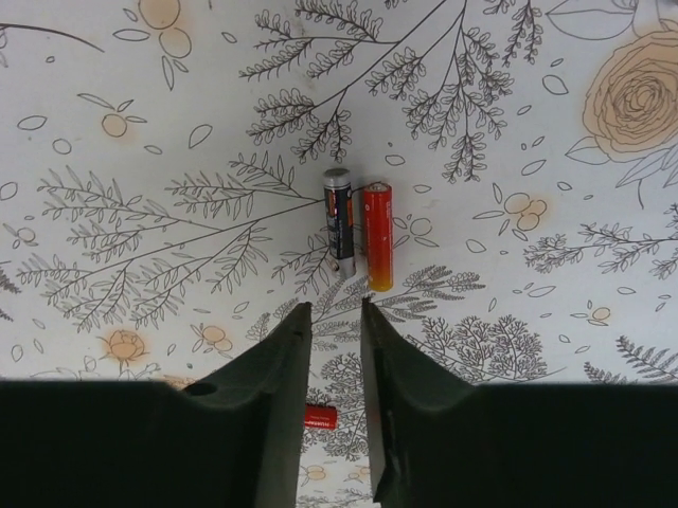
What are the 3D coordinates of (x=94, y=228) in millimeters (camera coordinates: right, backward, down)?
(-97, -164, -12)

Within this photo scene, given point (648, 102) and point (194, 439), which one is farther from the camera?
point (648, 102)

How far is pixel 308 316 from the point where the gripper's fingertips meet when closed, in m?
0.019

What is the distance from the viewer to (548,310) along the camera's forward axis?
0.182m

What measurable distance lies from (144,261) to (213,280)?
0.095ft

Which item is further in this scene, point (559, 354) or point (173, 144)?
point (559, 354)

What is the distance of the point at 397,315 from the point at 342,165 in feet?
0.240

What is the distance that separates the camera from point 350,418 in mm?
223

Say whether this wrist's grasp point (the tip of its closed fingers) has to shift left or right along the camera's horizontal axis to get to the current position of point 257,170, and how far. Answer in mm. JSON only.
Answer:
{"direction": "left", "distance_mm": 28}

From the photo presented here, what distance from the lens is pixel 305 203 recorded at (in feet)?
0.517

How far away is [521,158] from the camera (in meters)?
0.147

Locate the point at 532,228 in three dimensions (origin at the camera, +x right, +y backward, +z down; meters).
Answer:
(0.075, -0.161, -0.012)

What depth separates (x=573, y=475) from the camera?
0.030m

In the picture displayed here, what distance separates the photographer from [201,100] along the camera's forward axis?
5.44 inches

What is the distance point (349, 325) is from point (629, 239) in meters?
0.120

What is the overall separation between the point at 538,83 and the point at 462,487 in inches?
5.25

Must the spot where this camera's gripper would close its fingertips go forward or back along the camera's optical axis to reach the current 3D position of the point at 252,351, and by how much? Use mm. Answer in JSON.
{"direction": "back", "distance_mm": 52}

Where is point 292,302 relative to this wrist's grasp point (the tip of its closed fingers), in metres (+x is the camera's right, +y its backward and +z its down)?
(-0.019, -0.033, 0.000)

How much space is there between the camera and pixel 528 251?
6.58 inches

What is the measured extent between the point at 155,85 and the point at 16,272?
0.354ft

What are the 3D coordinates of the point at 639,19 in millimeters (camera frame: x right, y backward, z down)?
(90, -124, -72)

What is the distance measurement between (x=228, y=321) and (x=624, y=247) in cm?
17.0

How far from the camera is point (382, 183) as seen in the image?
0.500 ft

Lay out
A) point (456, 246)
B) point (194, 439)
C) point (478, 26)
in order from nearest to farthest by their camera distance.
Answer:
point (194, 439) < point (478, 26) < point (456, 246)

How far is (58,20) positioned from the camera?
0.126 m

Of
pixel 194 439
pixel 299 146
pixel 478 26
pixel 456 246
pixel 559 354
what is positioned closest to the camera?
pixel 194 439

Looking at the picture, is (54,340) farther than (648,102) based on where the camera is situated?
Yes
